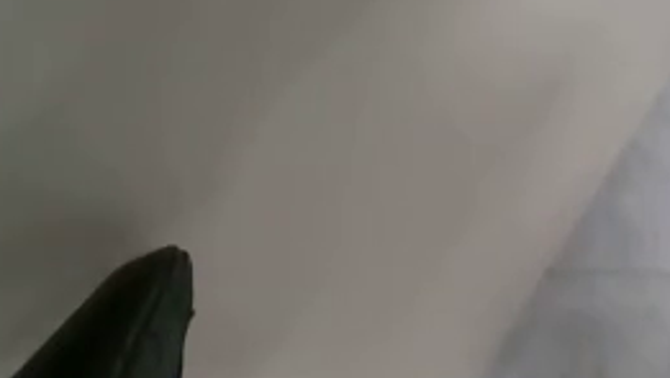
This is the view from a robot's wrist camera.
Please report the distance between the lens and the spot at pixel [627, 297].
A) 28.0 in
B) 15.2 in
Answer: A)
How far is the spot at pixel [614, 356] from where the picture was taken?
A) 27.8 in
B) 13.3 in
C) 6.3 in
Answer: A)
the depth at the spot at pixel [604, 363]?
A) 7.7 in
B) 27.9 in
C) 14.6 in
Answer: B)
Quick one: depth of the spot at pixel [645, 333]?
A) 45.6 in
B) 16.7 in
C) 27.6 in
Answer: C)
